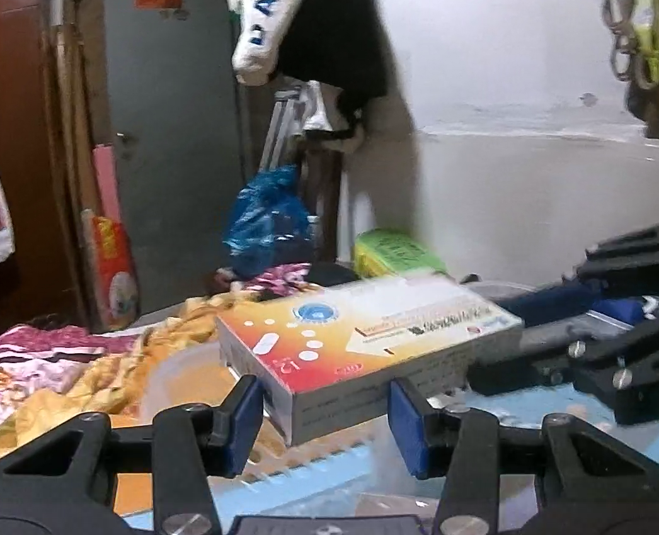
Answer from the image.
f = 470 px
Prompt: Depth ordering question: the spot at (x=647, y=98) in front of the spot at (x=505, y=43) relative to the camera? Format: JSON
Response: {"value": true}

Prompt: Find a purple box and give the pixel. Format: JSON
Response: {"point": null}

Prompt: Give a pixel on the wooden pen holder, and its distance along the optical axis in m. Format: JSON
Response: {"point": null, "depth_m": null}

Prompt: Depth reading at the spot at (x=111, y=181)? In m, please. Format: JSON
Response: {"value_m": 2.29}

Prompt: Does the photo show a flat orange-and-white medicine box? Format: JSON
Response: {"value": true}

Prompt: Find the grey door and give the pixel. Format: JSON
Response: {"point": [173, 136]}

